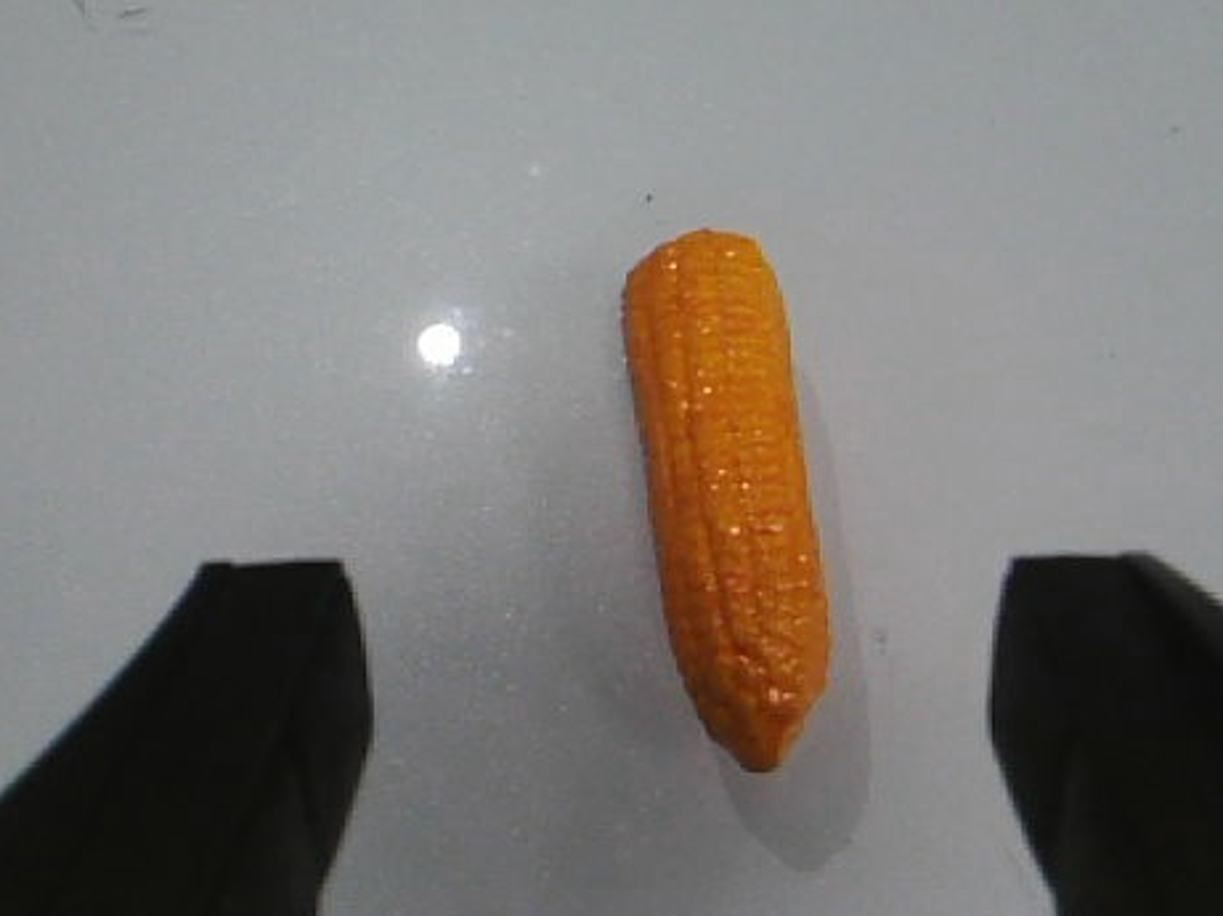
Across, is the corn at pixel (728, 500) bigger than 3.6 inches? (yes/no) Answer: no
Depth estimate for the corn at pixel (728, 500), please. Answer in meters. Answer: It's 0.301 meters away.
